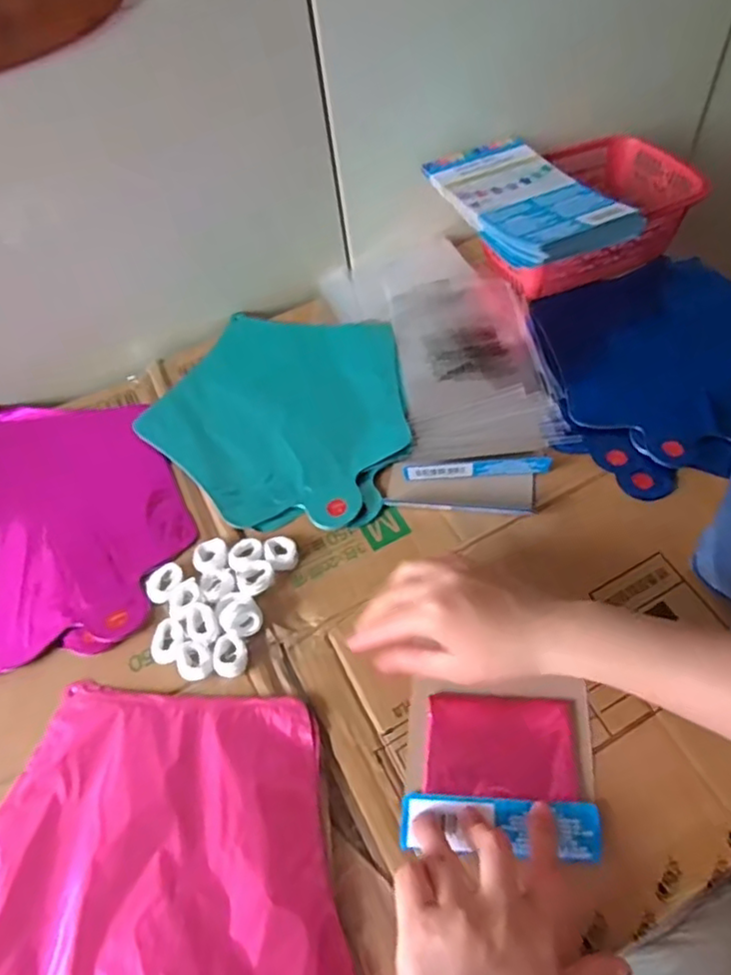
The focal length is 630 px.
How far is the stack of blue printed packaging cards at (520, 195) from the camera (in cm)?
57.8
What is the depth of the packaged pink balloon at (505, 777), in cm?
39.4
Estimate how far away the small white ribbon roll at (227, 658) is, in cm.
42.5
